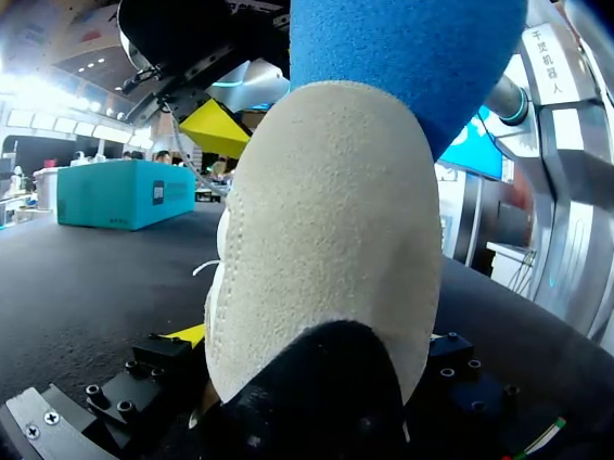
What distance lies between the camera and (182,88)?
110 millimetres

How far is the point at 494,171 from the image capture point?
1342 mm

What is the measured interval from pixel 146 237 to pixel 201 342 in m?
0.353

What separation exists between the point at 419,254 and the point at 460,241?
2.128 metres

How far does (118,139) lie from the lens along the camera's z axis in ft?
14.823

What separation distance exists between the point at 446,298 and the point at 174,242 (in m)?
0.397

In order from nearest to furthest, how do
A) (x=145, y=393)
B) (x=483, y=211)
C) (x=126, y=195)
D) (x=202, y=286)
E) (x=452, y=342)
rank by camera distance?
1. (x=145, y=393)
2. (x=452, y=342)
3. (x=202, y=286)
4. (x=126, y=195)
5. (x=483, y=211)

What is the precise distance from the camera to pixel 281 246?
53 millimetres

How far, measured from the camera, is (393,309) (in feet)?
0.171

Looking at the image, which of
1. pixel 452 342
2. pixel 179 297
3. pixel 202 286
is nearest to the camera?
pixel 452 342

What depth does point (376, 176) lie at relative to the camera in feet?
0.177

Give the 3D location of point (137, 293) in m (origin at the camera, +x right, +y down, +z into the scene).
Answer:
(-0.154, 0.056, 0.161)

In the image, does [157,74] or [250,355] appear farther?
[157,74]

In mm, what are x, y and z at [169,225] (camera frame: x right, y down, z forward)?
(-302, -13, 443)

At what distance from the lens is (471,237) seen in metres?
1.635

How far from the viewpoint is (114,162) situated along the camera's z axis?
1.050 ft

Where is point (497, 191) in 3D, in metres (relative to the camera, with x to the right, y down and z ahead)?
(1.616, -0.343, 1.434)

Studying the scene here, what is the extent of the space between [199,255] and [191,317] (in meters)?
0.154

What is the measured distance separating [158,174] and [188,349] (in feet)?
1.652

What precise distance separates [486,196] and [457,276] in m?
1.797

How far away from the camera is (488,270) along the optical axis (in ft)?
5.249

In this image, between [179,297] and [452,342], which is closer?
[452,342]

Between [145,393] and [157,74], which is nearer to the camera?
[145,393]
